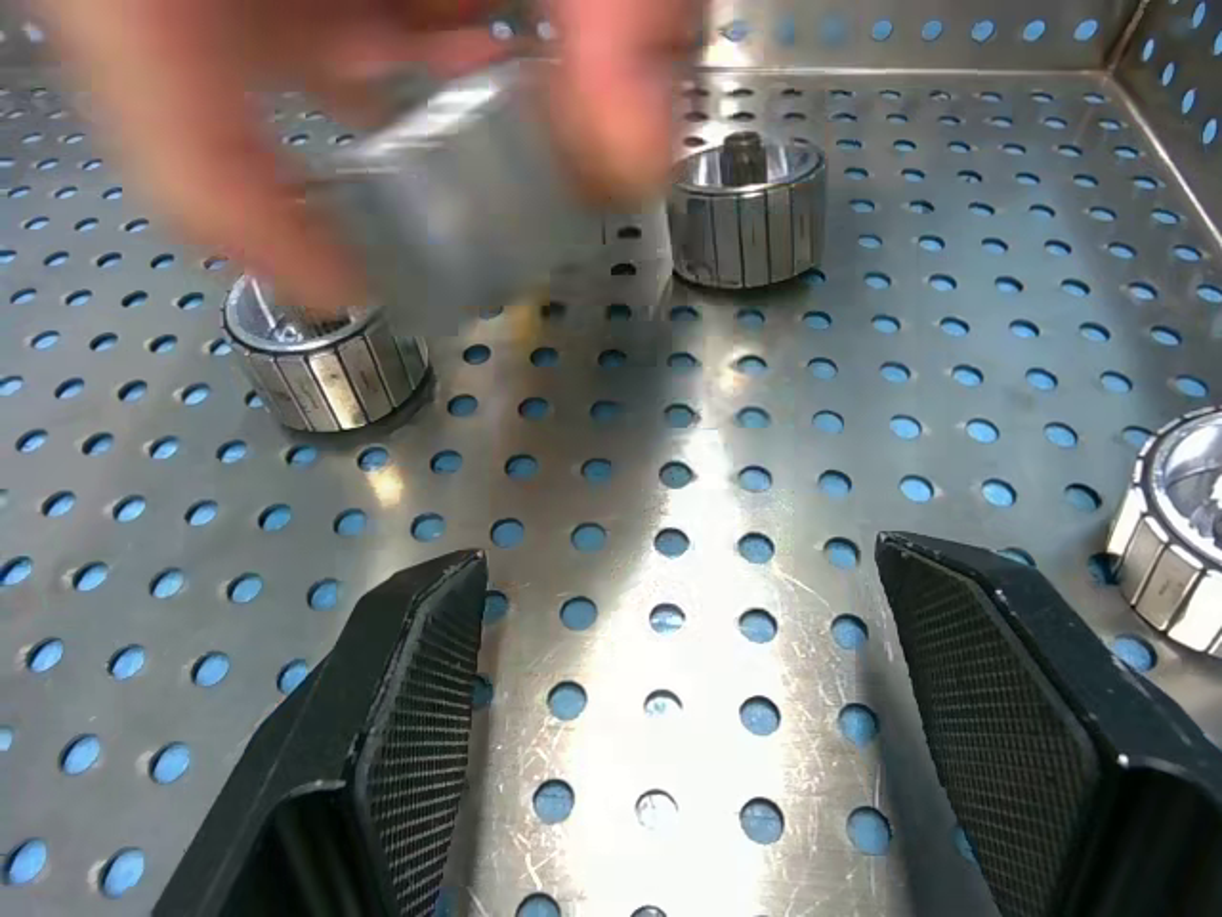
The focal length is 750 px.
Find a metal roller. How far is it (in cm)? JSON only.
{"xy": [749, 199], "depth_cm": 16.6}
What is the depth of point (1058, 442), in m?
0.15
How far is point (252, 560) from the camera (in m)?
0.14
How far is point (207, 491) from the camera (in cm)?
15.7
